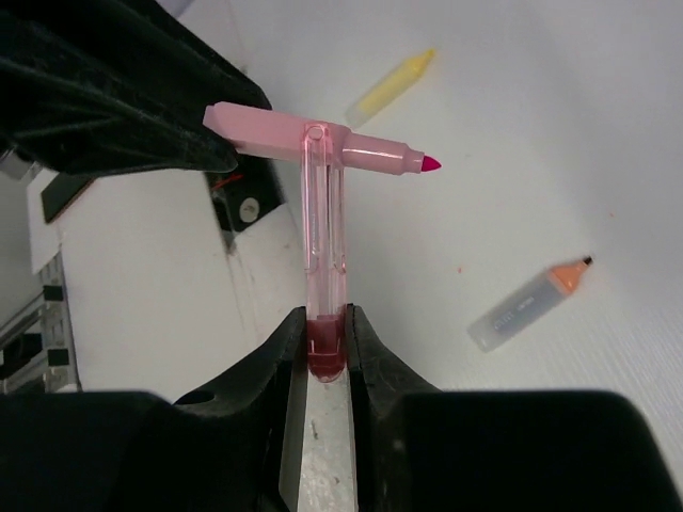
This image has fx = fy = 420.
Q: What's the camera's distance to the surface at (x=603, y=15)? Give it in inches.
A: 12.3 inches
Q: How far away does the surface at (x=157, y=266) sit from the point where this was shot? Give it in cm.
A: 57.6 centimeters
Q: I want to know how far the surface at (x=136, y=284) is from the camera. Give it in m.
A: 0.597 meters
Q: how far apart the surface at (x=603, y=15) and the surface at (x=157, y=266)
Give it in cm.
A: 55.6 centimeters
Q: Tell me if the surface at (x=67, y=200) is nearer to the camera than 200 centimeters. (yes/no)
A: yes
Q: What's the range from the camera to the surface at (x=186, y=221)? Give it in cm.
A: 56.2 centimeters
